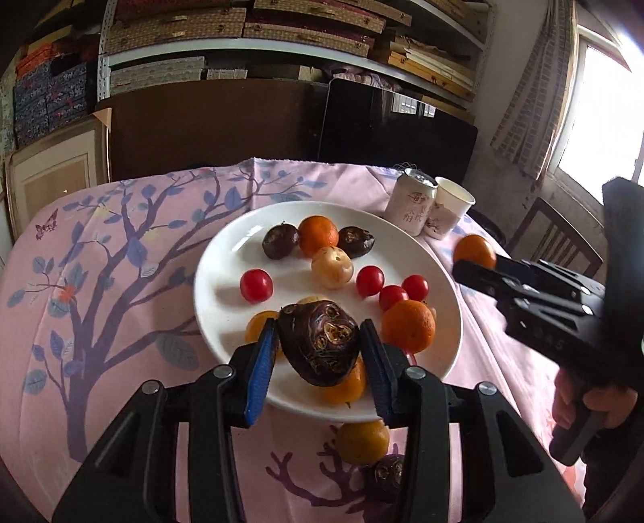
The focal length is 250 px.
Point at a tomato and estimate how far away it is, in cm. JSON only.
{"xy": [256, 284], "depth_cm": 20.4}
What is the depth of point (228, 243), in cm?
23.7
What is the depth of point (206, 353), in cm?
17.9
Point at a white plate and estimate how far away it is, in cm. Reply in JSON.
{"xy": [233, 251], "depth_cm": 23.9}
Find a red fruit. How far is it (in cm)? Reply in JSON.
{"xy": [414, 284], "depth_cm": 24.2}
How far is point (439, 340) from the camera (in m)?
0.21
